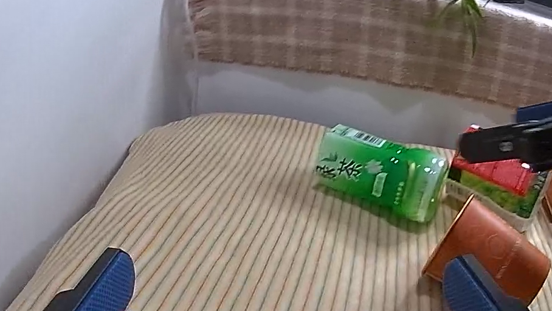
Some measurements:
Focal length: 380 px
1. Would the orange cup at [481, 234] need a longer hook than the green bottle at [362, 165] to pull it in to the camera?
no
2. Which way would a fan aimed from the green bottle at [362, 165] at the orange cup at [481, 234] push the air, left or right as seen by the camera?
right
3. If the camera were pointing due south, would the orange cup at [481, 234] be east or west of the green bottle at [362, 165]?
west
